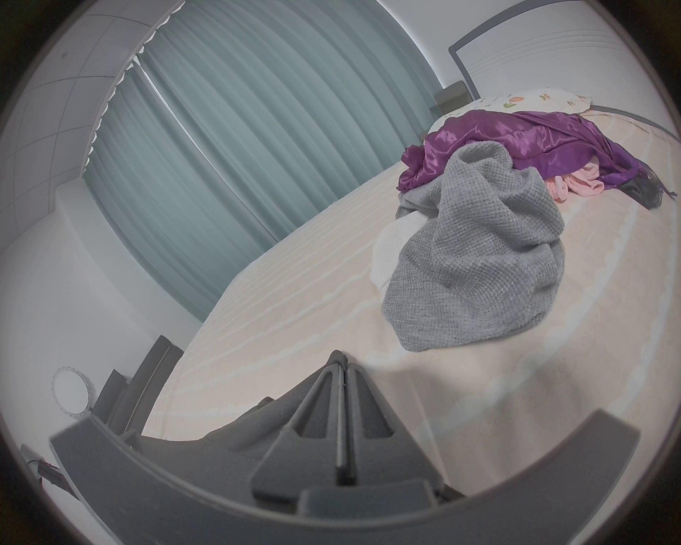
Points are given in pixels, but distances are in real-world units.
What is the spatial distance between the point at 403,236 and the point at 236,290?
875 mm

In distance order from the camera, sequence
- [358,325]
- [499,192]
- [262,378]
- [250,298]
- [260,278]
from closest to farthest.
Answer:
[499,192] < [358,325] < [262,378] < [250,298] < [260,278]

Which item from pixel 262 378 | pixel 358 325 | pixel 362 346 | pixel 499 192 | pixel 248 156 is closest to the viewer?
pixel 499 192

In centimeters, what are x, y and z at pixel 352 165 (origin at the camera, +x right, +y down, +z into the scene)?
(8.4, -73.6, 116.2)

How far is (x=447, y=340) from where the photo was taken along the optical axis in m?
0.12

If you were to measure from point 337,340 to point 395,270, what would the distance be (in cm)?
11.4

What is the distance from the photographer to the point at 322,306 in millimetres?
301

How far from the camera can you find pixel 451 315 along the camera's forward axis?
121mm

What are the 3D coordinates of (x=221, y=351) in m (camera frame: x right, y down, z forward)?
(-0.316, 0.209, 0.414)

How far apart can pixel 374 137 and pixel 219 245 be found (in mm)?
1528

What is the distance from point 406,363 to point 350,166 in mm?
1299

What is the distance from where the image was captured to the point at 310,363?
0.22 m

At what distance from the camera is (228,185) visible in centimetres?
118.7

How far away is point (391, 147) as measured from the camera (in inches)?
43.49

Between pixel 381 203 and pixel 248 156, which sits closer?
pixel 381 203

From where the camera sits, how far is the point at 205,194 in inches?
47.72

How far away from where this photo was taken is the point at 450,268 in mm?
125

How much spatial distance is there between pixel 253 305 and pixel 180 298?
218.2 cm

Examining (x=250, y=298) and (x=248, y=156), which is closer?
(x=250, y=298)

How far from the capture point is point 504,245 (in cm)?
10.9

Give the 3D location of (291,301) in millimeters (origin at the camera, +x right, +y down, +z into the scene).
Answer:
(-104, 62, 382)

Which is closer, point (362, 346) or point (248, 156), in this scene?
point (362, 346)

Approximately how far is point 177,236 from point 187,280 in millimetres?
538
